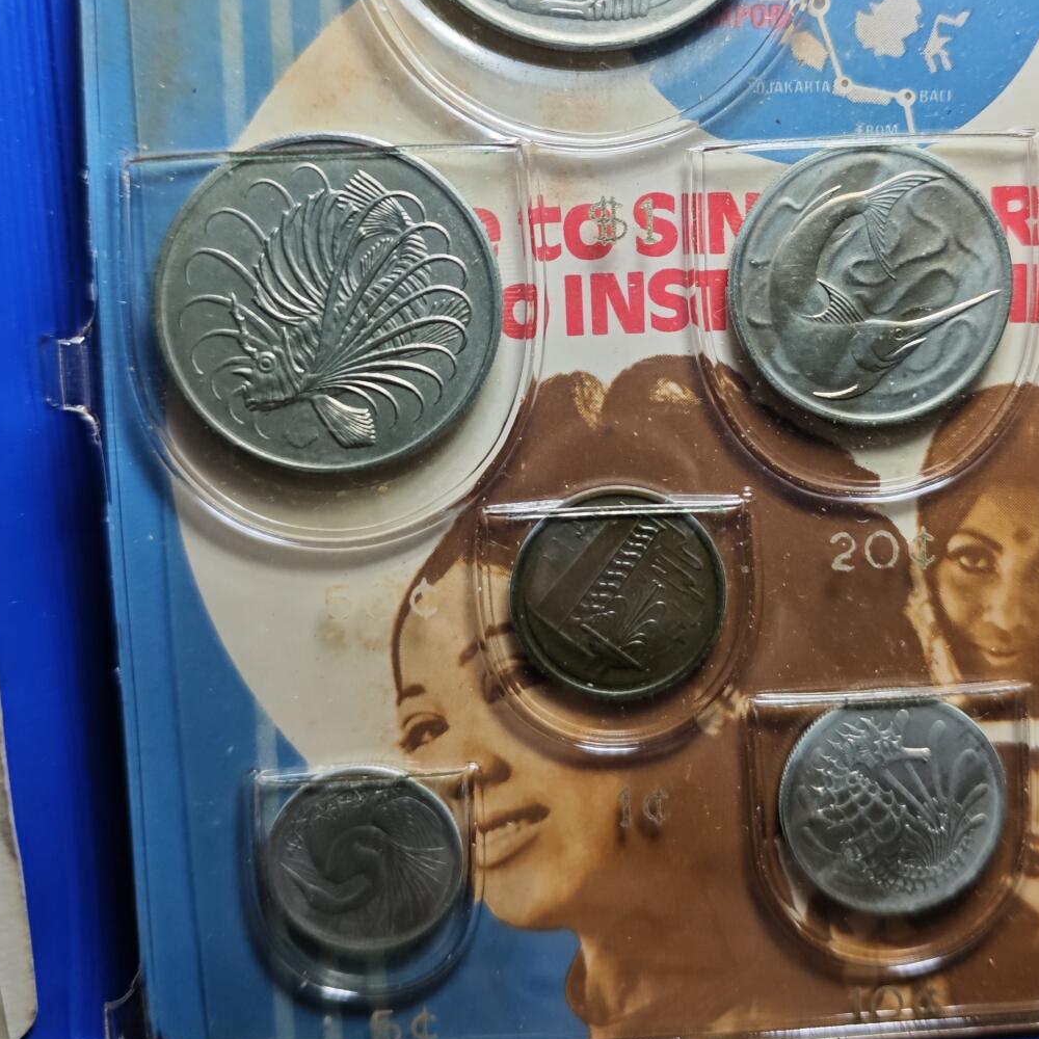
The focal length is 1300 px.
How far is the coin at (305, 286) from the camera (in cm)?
10.7
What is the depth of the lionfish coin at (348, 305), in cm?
10.7
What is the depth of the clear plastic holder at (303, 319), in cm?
10.8
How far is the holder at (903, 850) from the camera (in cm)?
11.1
